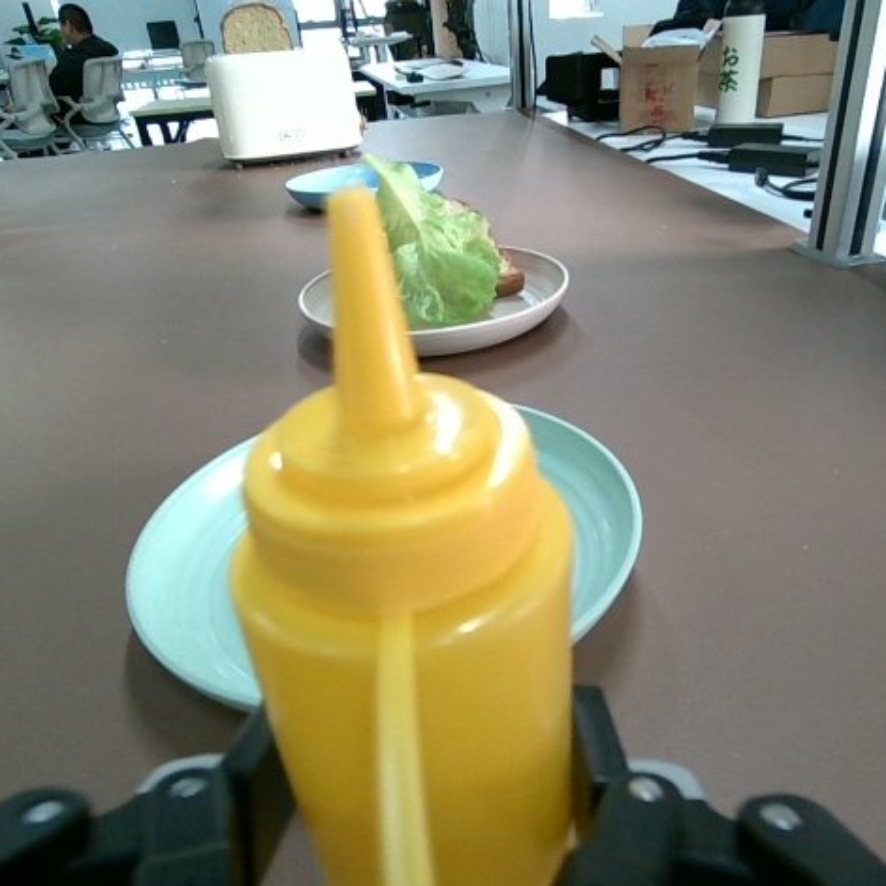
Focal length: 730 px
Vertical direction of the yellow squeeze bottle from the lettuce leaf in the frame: down
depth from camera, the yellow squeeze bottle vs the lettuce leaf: closer
